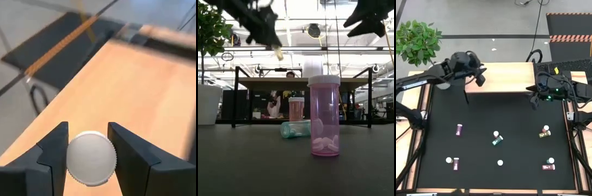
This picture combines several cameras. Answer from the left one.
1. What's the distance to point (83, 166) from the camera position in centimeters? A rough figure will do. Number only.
8
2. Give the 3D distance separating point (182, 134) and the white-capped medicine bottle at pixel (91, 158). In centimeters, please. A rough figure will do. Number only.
20
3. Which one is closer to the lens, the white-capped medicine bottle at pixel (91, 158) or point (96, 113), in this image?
white-capped medicine bottle at pixel (91, 158)
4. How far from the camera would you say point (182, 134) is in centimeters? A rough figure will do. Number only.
25
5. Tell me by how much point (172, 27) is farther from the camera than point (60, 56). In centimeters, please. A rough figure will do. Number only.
43
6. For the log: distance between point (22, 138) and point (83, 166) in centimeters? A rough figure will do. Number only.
18
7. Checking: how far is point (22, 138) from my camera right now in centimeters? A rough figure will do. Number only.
23
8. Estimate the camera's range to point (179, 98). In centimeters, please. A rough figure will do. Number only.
29
